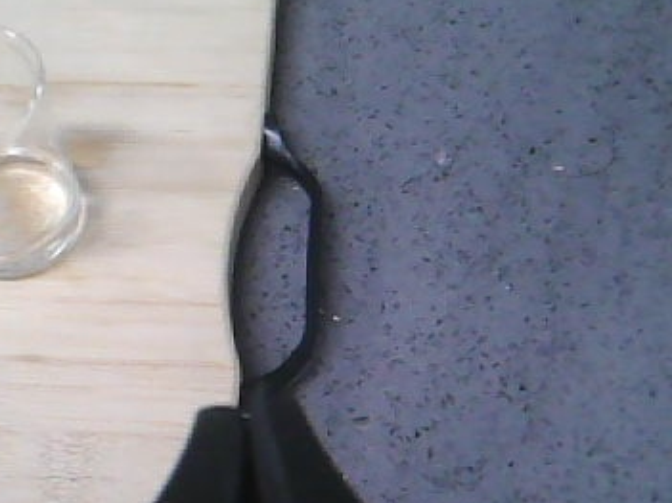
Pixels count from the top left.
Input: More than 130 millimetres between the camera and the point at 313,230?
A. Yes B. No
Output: A
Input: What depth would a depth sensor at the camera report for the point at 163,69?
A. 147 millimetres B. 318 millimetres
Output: B
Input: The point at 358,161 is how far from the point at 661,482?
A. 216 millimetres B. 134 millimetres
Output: B
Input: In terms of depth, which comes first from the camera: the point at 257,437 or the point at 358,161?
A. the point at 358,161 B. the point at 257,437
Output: B
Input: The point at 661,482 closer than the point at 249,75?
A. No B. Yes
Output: B
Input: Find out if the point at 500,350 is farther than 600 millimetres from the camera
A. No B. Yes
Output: A
